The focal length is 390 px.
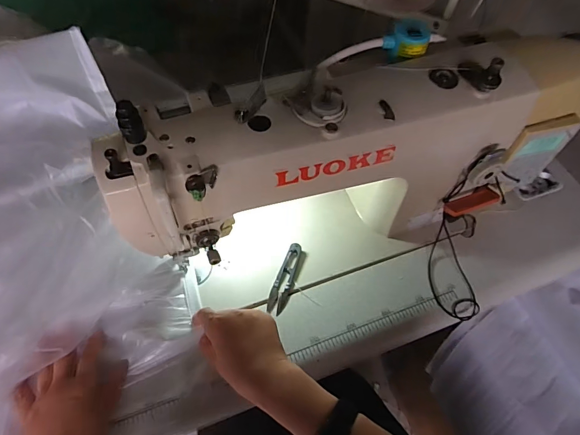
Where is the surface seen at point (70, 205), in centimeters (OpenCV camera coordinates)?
(-26.2, -1.3, 46.8)

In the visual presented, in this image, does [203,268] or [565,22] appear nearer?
[203,268]

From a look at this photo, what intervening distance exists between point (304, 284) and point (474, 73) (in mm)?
308

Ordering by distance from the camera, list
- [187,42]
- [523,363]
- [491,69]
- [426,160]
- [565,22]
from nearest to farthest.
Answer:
[491,69]
[426,160]
[523,363]
[565,22]
[187,42]

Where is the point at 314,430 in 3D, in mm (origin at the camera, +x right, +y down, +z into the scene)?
(24, 208, 362)

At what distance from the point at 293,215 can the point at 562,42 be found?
16.31 inches

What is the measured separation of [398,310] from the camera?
0.506m

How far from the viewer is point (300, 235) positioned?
55.6 cm

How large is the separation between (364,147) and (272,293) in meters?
0.226

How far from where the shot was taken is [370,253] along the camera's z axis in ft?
1.792

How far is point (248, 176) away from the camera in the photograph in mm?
359

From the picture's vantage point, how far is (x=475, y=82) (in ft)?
1.354

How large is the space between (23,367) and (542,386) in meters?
0.744

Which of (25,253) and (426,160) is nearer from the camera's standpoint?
(25,253)

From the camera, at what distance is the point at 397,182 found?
474 millimetres

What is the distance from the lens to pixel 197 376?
428mm

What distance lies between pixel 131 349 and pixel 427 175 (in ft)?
1.359

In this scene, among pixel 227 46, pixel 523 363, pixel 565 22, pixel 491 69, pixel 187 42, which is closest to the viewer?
pixel 491 69

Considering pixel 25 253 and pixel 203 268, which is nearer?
pixel 25 253

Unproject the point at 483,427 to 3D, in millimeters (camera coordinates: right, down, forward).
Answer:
(349, 380, 673)

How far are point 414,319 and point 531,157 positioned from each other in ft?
0.824

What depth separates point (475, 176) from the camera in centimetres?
46.4

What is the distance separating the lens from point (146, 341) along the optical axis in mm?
451
